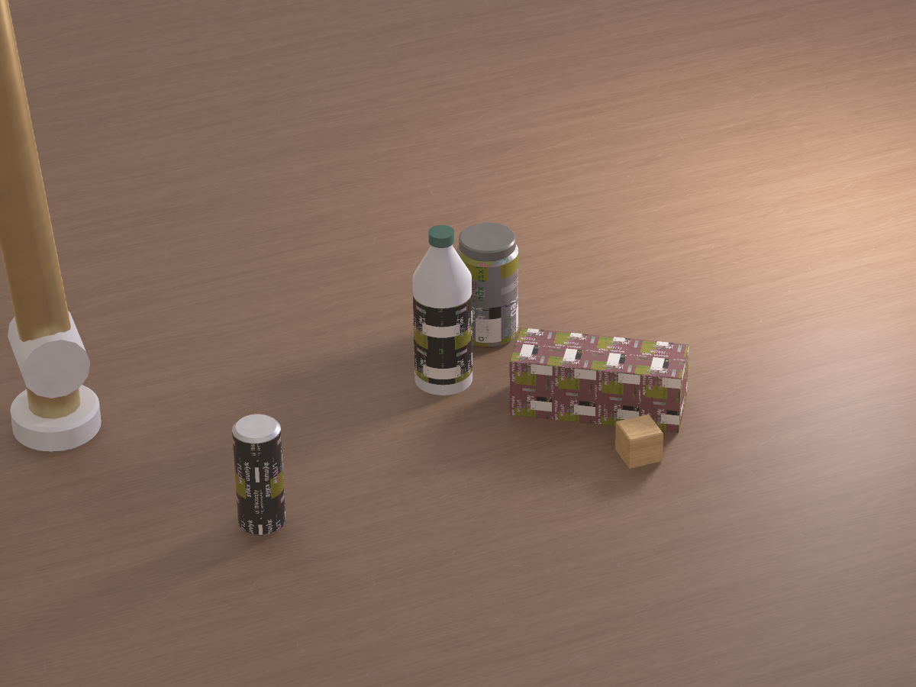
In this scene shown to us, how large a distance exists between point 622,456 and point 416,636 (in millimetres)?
390

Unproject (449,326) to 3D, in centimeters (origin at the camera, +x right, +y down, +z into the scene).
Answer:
(-1.0, -2.0, 334.9)

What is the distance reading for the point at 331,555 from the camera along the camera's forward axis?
10.337ft

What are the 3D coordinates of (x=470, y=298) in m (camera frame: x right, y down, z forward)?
(0.015, -0.053, 3.356)

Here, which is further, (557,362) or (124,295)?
(124,295)

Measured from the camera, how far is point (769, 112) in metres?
3.962

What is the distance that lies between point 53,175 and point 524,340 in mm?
814

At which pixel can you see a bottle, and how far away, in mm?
(442, 317), 3342 mm

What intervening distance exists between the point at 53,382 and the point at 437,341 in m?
0.450

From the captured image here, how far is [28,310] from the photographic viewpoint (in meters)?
3.227

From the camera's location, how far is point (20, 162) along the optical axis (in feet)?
10.232

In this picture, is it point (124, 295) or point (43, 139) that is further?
point (43, 139)

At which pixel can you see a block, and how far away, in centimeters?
(639, 441), 325.9 centimeters

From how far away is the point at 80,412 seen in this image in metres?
3.321

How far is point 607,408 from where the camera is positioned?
3.335 m

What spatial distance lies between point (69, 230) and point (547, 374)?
0.752 m

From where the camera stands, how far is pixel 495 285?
3.430 m

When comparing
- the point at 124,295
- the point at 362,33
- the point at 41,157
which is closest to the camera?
the point at 124,295

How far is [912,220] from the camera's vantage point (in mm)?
3722
